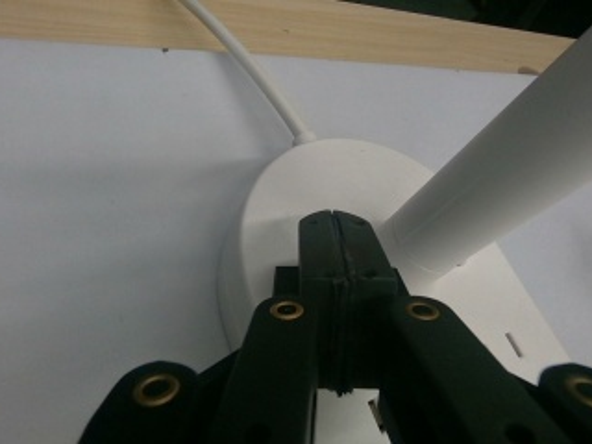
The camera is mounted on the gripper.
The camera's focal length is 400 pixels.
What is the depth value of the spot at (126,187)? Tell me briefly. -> 13.9 cm from the camera.
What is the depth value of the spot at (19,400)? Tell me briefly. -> 9.9 cm from the camera.
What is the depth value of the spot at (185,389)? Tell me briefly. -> 5.5 cm from the camera.
